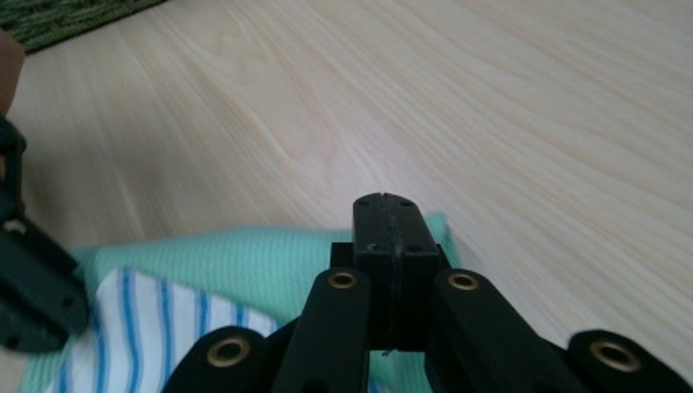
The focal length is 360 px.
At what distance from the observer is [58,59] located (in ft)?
0.851

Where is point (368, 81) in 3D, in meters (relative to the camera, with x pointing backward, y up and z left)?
(-0.221, 0.073, -0.015)

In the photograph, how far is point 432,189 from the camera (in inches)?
7.05

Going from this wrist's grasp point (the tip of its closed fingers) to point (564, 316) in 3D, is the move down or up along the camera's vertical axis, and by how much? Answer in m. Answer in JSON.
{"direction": "down", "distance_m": 0.041}

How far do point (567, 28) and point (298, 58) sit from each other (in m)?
0.180

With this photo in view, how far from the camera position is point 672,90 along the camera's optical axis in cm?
19.9

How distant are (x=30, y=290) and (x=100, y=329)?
0.097 ft

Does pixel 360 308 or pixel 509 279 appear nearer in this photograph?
pixel 360 308

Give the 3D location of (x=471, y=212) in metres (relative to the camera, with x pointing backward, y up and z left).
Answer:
(-0.171, -0.007, -0.061)

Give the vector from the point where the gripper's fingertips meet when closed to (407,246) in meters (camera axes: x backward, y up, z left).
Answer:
(0.037, -0.002, -0.004)

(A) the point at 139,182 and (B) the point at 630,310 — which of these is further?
(A) the point at 139,182

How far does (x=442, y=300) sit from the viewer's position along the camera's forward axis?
0.064 metres

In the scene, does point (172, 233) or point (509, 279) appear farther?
point (172, 233)

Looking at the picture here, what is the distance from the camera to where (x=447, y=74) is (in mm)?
219

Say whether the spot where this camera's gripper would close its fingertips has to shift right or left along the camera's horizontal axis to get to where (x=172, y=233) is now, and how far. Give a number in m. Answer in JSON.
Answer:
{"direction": "left", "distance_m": 0.096}

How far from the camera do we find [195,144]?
0.206m

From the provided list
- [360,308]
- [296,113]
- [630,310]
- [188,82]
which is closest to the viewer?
[360,308]

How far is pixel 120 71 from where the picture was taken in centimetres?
24.6

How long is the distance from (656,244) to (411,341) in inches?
5.83

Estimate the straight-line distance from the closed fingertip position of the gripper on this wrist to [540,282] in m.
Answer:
0.090

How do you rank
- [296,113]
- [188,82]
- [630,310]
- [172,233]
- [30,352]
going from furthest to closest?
[188,82]
[296,113]
[172,233]
[630,310]
[30,352]

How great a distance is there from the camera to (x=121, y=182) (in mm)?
196

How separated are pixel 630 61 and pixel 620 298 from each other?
0.153 m

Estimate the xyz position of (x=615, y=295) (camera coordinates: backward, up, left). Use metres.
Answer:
(-0.147, -0.041, -0.113)

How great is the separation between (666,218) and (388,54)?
6.81 inches

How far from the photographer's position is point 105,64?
0.251 m

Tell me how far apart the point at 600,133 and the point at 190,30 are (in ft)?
0.913
